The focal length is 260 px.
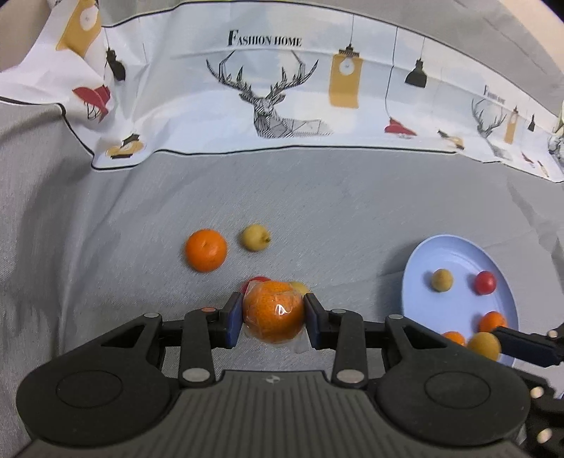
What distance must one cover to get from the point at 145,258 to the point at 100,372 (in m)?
0.201

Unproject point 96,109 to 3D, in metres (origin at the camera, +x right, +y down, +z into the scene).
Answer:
(-0.232, -0.164, 0.252)

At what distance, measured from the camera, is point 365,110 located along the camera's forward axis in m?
0.450

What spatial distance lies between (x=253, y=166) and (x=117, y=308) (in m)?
0.235

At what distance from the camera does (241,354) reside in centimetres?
20.4

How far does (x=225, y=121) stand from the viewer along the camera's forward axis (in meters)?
0.382

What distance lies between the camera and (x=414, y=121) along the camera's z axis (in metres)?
0.467

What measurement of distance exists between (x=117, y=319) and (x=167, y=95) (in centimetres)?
35.9

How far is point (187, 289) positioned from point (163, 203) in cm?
10.6

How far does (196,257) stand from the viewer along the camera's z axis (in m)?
0.224

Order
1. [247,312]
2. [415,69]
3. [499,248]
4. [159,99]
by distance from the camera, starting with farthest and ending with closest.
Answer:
[415,69] → [159,99] → [499,248] → [247,312]

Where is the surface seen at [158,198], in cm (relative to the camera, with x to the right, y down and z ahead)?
(-13.3, -4.2, 27.6)

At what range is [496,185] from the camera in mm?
399

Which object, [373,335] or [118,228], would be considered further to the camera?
[118,228]

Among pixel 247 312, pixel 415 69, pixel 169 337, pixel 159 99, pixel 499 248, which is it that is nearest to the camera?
pixel 169 337

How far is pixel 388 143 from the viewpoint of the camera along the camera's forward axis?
0.405 meters

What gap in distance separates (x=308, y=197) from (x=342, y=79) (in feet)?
0.925

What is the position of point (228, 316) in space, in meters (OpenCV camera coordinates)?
(-0.019, 0.033, 0.104)

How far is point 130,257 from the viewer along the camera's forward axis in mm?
234

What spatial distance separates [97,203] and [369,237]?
0.333 m

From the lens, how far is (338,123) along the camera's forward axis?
0.417 meters

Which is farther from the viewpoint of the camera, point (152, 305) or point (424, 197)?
point (424, 197)

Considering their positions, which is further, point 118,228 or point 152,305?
point 118,228
